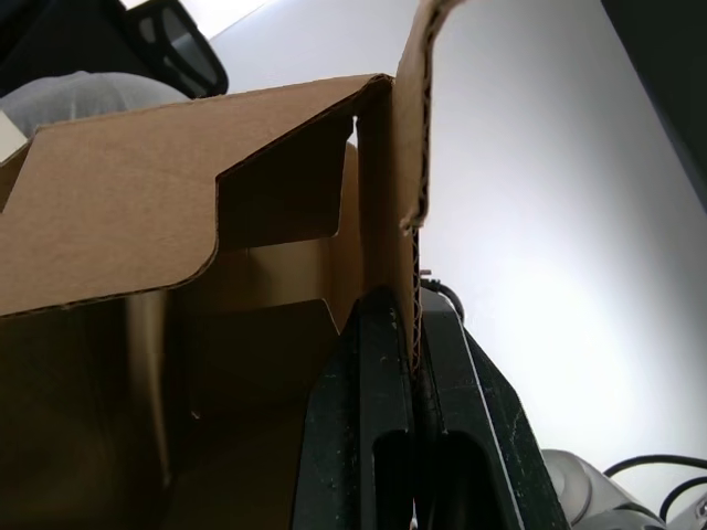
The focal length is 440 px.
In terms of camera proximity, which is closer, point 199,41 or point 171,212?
point 171,212

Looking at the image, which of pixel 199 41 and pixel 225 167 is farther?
pixel 199 41

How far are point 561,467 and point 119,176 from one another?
1.115 feet

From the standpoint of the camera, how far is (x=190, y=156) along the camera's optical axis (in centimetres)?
7.1

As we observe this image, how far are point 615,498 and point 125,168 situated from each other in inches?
13.59

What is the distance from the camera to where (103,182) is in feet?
0.229

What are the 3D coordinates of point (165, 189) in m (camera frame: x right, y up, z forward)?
(-0.030, 0.012, 0.068)

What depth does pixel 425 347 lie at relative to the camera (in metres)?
0.070

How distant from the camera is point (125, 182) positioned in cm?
7.0

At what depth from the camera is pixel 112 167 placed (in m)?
0.071

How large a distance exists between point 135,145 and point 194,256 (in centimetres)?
2.4

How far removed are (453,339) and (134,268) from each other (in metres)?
0.051

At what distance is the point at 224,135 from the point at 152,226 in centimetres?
1.9

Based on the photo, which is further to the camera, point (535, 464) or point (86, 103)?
point (86, 103)

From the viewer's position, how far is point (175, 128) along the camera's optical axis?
7.4 centimetres

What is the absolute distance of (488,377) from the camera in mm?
66

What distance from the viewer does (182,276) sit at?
66 millimetres

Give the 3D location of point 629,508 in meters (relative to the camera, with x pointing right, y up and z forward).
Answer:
(0.177, -0.158, 0.278)

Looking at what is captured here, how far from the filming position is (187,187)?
68 millimetres

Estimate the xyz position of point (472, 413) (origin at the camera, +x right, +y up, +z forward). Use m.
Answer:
(0.016, -0.021, 0.060)
